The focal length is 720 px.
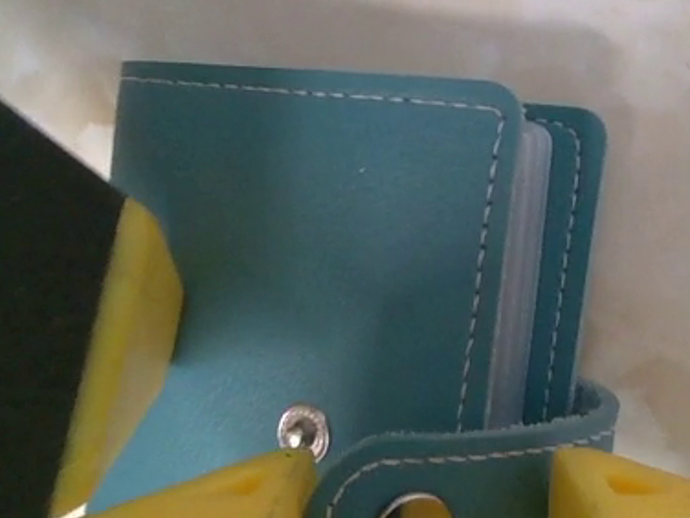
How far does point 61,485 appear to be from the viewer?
0.274 feet

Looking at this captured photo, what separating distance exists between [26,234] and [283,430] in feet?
0.160

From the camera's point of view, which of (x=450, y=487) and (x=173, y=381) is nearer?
(x=450, y=487)

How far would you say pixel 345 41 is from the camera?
121mm

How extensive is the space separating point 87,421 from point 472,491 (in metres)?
0.046

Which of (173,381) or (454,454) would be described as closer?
(454,454)

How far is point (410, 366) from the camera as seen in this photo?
9.9 centimetres

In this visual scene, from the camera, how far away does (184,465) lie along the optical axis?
118 millimetres

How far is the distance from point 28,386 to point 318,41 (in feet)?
0.237

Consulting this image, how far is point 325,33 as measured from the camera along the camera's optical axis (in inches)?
4.81

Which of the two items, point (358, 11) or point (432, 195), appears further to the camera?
point (358, 11)

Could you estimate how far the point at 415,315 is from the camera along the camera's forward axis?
0.099 meters

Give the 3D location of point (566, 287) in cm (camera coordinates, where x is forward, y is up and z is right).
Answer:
(10.4, -0.4, 3.3)

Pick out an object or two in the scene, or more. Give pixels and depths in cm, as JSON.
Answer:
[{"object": "bare snap stud", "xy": [303, 428], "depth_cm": 10.7}]

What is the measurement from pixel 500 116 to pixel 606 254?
3.1 cm

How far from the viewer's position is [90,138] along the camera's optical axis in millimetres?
142

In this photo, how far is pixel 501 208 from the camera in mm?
93

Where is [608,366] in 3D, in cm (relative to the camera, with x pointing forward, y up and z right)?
(11.1, -1.7, 4.2)
